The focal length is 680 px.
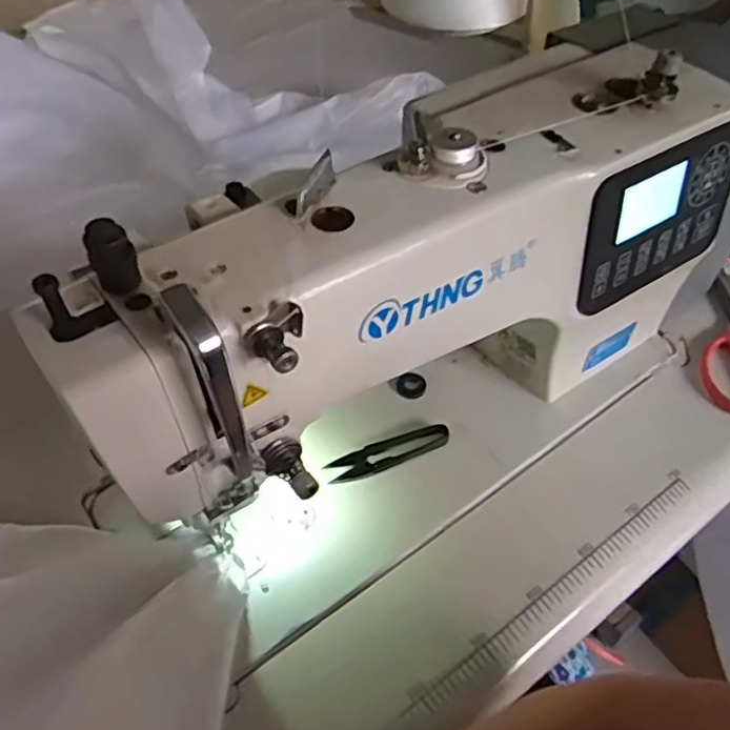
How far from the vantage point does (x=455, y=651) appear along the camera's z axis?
0.427m

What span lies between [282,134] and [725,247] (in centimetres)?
160.3

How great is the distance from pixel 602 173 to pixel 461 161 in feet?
0.286

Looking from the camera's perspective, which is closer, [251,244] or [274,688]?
[251,244]

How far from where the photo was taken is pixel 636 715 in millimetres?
289

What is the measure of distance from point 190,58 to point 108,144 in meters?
1.303

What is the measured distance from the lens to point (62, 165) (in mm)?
853

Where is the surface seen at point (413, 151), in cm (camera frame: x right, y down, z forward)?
(2.8, -11.7, 37.7)

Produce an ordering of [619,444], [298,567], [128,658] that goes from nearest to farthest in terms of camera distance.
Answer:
1. [128,658]
2. [298,567]
3. [619,444]

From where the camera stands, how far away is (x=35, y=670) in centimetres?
39.0

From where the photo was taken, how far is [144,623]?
0.380 m

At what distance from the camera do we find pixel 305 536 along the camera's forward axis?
47.8cm

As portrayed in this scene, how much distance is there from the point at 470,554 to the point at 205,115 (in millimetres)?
1953

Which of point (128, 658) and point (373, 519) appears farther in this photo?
point (373, 519)

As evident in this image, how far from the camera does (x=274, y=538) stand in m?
0.476

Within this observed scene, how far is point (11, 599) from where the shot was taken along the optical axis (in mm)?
401

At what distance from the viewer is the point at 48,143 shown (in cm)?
84.2

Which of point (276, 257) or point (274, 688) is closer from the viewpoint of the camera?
point (276, 257)

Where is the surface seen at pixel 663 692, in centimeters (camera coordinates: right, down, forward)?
(13.4, 14.7, 29.1)

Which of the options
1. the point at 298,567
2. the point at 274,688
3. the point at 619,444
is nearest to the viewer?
the point at 274,688

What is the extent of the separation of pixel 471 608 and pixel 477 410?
6.62 inches

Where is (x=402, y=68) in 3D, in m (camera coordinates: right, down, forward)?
(0.120, -0.915, 2.124)

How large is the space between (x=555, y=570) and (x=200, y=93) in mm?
1983
